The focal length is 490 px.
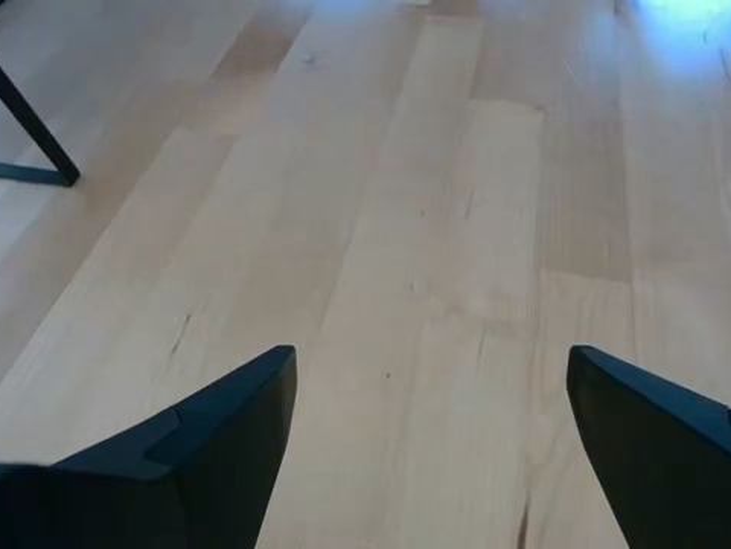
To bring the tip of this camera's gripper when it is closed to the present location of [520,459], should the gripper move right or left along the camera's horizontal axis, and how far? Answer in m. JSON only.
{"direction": "right", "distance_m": 0.047}

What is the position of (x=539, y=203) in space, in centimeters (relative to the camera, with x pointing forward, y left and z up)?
(26.4, -9.4, 3.8)

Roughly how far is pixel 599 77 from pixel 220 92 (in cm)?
25.7

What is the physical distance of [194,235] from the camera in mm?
272

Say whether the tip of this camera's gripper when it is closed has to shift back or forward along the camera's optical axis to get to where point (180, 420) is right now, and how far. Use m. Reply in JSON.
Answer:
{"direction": "back", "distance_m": 0.039}

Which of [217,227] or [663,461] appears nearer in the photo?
[663,461]

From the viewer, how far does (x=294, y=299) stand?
0.242m

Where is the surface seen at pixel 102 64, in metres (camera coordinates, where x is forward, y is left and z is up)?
(0.378, 0.198, 0.158)

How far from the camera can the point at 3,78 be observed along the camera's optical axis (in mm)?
252

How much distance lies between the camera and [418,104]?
320 mm

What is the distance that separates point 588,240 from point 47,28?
0.452m

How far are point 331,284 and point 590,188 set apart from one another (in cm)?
15.1

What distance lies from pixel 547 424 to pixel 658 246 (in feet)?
0.374

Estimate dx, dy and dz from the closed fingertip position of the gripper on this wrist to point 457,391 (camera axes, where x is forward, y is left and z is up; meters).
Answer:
(0.100, -0.025, -0.029)

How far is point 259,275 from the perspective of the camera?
0.252m

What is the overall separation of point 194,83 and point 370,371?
256 mm

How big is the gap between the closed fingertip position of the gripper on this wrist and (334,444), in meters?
0.107

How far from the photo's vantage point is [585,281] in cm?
23.3

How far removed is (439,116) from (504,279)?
128 mm

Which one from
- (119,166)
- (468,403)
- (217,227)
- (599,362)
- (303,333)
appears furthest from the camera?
(119,166)

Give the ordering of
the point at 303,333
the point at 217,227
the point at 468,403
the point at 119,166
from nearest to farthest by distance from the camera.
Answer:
1. the point at 468,403
2. the point at 303,333
3. the point at 217,227
4. the point at 119,166

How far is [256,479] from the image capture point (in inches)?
3.24

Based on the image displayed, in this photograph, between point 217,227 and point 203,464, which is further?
point 217,227

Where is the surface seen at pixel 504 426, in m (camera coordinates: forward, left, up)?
(0.198, -0.057, -0.062)

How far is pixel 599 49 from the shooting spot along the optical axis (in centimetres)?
33.9

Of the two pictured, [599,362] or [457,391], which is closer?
[599,362]

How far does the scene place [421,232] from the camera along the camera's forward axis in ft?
0.850
